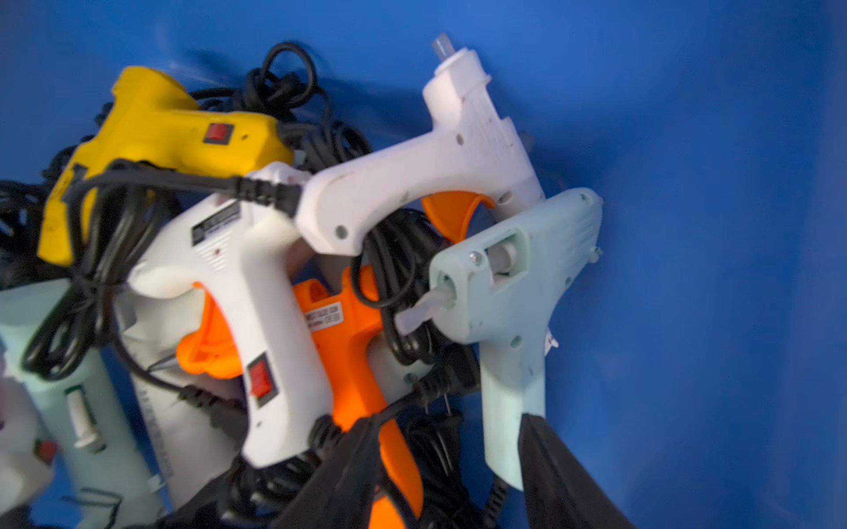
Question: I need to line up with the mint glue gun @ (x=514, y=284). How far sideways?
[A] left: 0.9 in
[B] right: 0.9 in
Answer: B

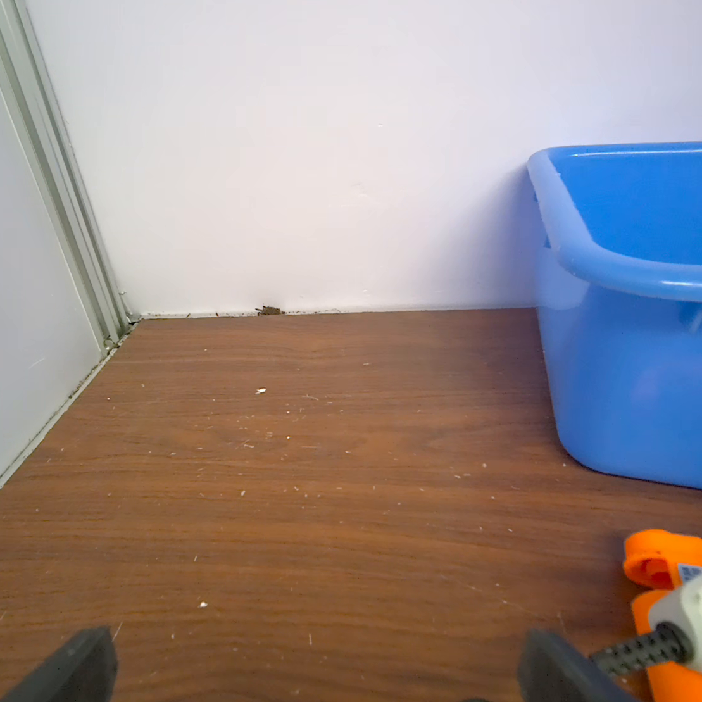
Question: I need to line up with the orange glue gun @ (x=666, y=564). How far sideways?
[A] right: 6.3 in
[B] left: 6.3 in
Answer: A

